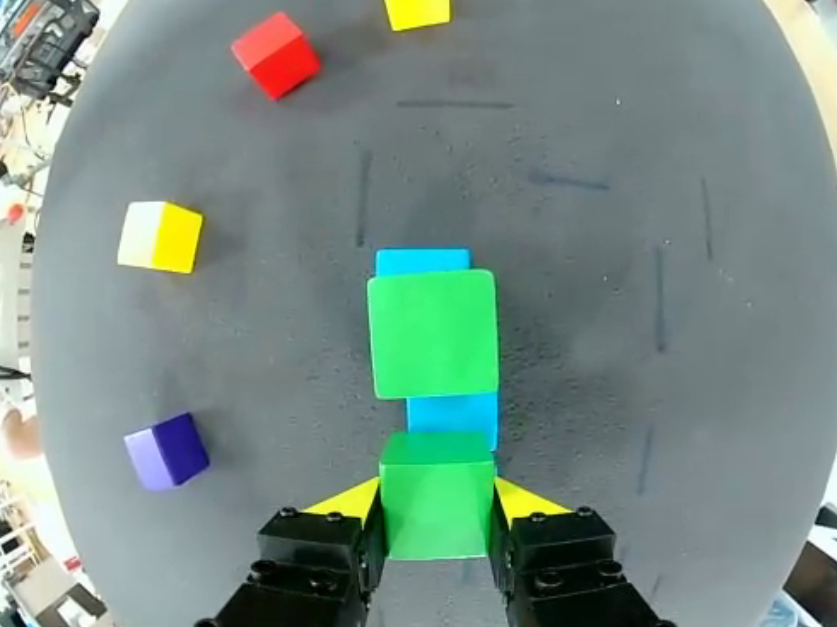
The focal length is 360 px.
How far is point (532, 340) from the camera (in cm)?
14.1
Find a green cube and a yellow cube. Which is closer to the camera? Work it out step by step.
Green cube: at (433, 320), depth: about 8.3 cm
Yellow cube: at (159, 236), depth: about 11.3 cm
Depths: 8.3 < 11.3
Closer: green cube
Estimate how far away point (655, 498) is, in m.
0.15
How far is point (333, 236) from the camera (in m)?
0.14
